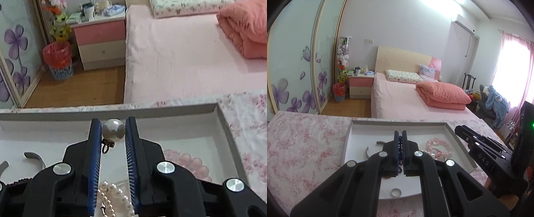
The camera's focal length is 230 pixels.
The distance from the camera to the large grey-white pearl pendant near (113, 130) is 123 mm.
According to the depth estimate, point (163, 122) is 285 mm from the camera.
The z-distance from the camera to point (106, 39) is 1814 mm.
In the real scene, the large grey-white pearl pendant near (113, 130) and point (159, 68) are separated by 942 mm, point to point.
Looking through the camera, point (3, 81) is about 1437 mm away.
